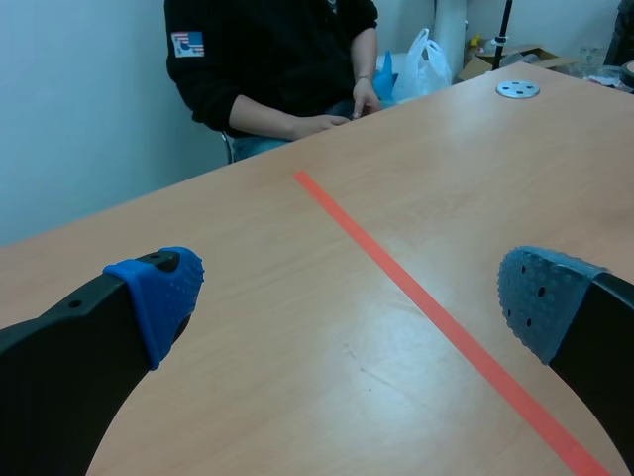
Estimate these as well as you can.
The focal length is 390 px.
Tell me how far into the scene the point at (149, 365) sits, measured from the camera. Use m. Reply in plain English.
The depth at the point at (149, 365) is 0.097 m.
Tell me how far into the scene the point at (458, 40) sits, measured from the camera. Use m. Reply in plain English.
The depth at the point at (458, 40) is 2.176 m.
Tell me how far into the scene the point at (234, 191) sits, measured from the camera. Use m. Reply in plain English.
The depth at the point at (234, 191) is 0.593 m.
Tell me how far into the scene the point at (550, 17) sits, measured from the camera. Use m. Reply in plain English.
The depth at the point at (550, 17) is 2.271 m.
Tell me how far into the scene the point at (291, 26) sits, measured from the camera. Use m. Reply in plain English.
The depth at the point at (291, 26) is 0.844 m.
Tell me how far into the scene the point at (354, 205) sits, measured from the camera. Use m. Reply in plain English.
The depth at the point at (354, 205) is 0.537 m.
